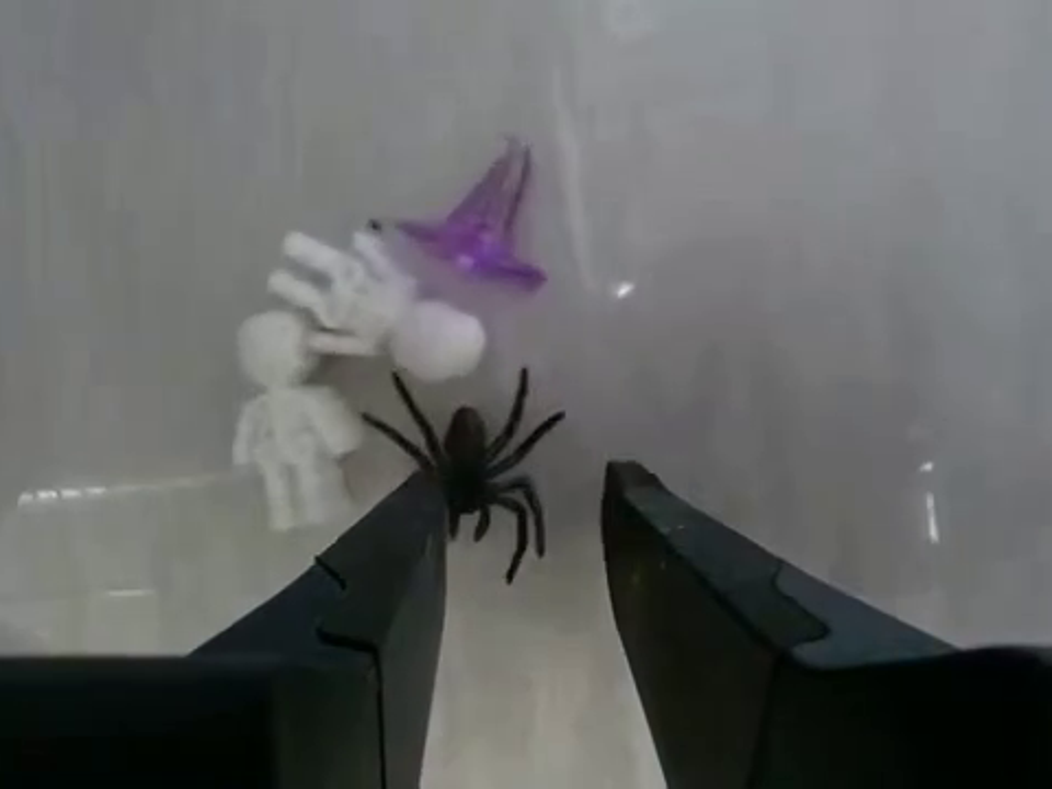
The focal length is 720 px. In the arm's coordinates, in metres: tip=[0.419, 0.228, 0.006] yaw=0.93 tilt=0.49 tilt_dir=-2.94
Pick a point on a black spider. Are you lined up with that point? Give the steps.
Black spider: pixel (474, 465)
Going straight down, the gripper lands at: (545, 515)
Offset right in the image ≈ -0.011 m
Offset up in the image ≈ 0.008 m
Image right, in the arm's axes = (cos(yaw), sin(yaw)) = (cos(0.93), sin(0.93)) = (0.598, 0.802)
Image up, in the arm's axes = (-sin(yaw), cos(yaw)) = (-0.802, 0.598)
Move = offset right × image right + offset up × image up = -0.011 × (0.598, 0.802) + 0.008 × (-0.802, 0.598) = (-0.013, -0.004) m
Goal = tip + move = (0.419, 0.228) + (-0.013, -0.004) = (0.406, 0.224) m
Distance to move = √((-0.013)² + (-0.004)²) = 0.014 m
Lined up (within 0.02 m)? 0.014 < 0.02, so yes
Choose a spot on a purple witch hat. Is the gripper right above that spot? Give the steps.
Purple witch hat: pixel (478, 226)
Going straight down, the gripper lands at: (545, 515)
Offset right in the image ≈ -0.010 m
Offset up in the image ≈ 0.044 m
Image right, in the arm's axes = (cos(yaw), sin(yaw)) = (cos(0.93), sin(0.93)) = (0.598, 0.802)
Image up, in the arm's axes = (-sin(yaw), cos(yaw)) = (-0.802, 0.598)
Move = offset right × image right + offset up × image up = -0.010 × (0.598, 0.802) + 0.044 × (-0.802, 0.598) = (-0.041, 0.018) m
Goal = tip + move = (0.419, 0.228) + (-0.041, 0.018) = (0.378, 0.246) m
Distance to move = √((-0.041)² + 0.018²) = 0.045 m
Lined up (within 0.02 m)? 0.045 ≥ 0.02, so no
